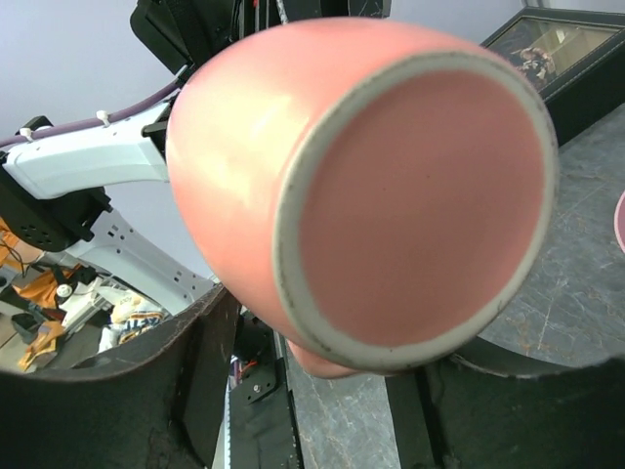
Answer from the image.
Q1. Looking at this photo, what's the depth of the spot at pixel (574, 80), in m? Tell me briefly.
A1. Measured from the camera, the spot at pixel (574, 80) is 0.469m away.

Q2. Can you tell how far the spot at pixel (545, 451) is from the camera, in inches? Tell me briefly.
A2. The distance between the lens and the spot at pixel (545, 451) is 1.9in.

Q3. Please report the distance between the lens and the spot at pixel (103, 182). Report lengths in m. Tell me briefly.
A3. The estimated depth of the spot at pixel (103, 182) from the camera is 0.364m.

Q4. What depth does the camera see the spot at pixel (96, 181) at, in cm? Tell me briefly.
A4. The distance between the lens and the spot at pixel (96, 181) is 36.5cm.

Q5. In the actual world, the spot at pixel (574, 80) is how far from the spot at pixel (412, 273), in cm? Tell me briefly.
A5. The spot at pixel (574, 80) and the spot at pixel (412, 273) sit about 54.5cm from each other.

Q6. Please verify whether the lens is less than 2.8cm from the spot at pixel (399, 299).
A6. No.

